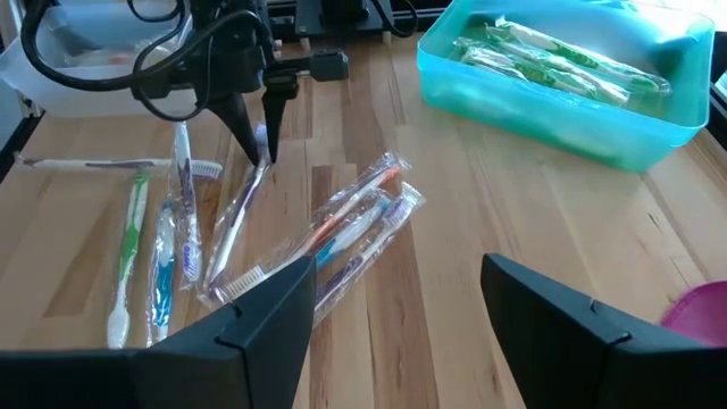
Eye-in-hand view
Is the toothbrush located at (117,325) located on the left relative to the gripper in this image?
A) Yes B) No
A
How far does the hand need to go straight ahead to be even with the toothbrush located at (117,325)?
A) 424 millimeters B) 124 millimeters C) 229 millimeters
B
